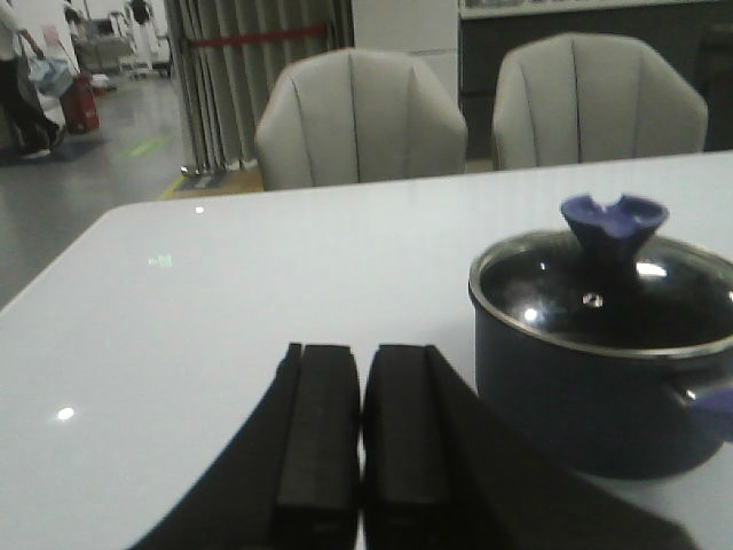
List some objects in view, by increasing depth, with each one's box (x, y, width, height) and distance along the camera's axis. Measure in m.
black cooking pot: [470, 196, 263, 282]; 0.279 m
beige upholstered chair: [492, 33, 216, 137]; 1.345 m
beige upholstered chair: [255, 49, 212, 141]; 1.352 m

